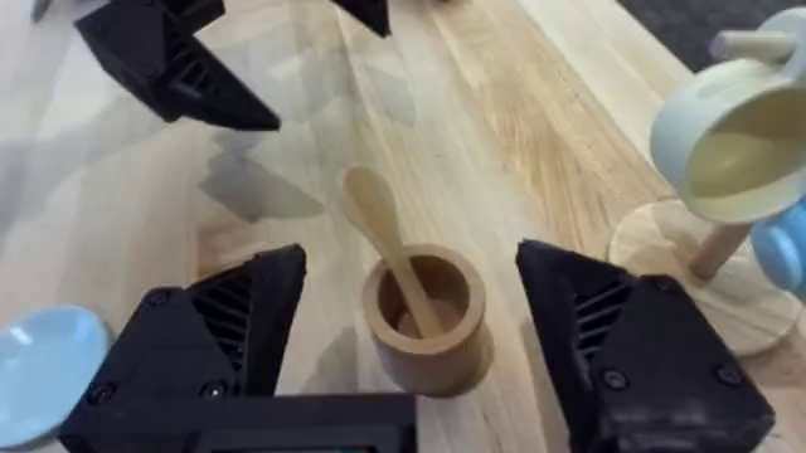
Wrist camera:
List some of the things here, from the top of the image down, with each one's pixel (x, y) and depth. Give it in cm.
cream mug: [731, 142], 18.7 cm
wooden mug stand: [717, 266], 25.1 cm
light blue plate: [48, 357], 27.0 cm
wooden cup: [447, 364], 21.5 cm

